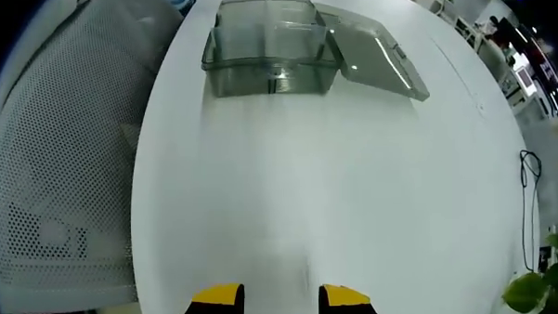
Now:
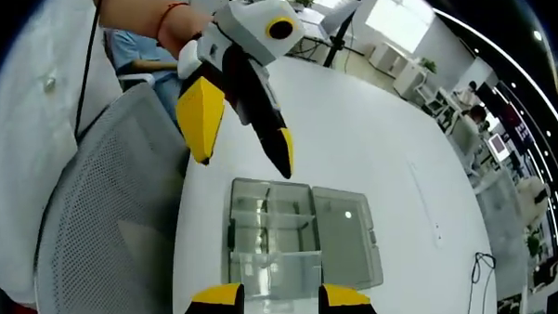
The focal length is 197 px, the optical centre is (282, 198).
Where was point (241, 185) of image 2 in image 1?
[232, 6]
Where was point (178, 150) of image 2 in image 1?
[172, 15]
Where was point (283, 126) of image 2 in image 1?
out of view
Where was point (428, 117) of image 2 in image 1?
[447, 24]
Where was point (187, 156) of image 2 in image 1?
[181, 21]
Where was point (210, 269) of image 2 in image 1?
[191, 78]
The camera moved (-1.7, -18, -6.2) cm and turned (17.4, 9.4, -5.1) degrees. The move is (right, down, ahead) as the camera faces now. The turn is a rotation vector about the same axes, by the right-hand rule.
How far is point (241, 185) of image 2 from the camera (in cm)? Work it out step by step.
In image 1: (232, 6)
Lens distortion: too large to triangulate
Depth ≈ 27.3 cm
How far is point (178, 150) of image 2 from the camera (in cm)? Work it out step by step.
In image 1: (172, 15)
Lens distortion: too large to triangulate
Depth ≈ 29.4 cm
